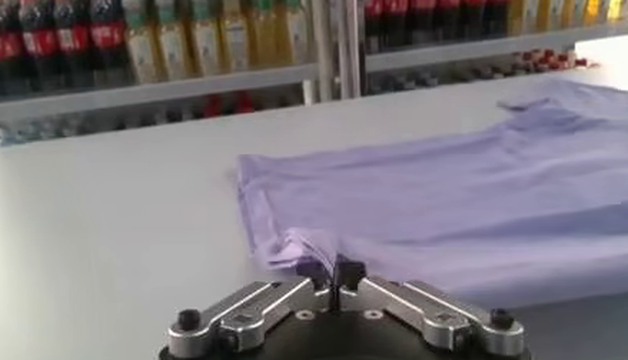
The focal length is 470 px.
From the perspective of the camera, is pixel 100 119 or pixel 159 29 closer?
pixel 159 29

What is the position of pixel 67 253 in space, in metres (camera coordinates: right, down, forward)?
(-0.199, 0.059, 0.377)

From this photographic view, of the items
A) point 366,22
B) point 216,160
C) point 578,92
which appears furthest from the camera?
point 366,22

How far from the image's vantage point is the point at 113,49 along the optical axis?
103.8 cm

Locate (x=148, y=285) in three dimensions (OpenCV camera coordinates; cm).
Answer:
(-12.0, 7.6, 34.2)

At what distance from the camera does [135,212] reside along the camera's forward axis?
426 mm

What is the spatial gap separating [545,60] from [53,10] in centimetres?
134.1

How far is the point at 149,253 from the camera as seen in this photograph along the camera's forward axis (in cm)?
37.3

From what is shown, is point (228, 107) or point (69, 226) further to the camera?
point (228, 107)

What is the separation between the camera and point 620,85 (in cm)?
64.5

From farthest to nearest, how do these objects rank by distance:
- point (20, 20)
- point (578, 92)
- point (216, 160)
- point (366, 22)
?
point (366, 22) > point (20, 20) > point (578, 92) > point (216, 160)

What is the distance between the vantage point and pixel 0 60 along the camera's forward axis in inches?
38.91

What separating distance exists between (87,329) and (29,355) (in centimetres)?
3.5

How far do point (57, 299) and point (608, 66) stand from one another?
2.576ft

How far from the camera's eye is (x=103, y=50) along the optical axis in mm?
1034

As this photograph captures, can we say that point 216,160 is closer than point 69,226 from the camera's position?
No

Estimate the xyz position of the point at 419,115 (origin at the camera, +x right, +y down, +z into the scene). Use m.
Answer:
(0.130, -0.081, 0.580)

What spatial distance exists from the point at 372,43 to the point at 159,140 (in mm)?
765

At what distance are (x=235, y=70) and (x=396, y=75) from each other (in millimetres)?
564

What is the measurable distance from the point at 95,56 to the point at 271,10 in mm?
419

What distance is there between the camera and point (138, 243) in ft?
1.262

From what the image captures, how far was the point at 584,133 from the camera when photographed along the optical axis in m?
0.483

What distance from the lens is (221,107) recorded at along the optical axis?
1.257m
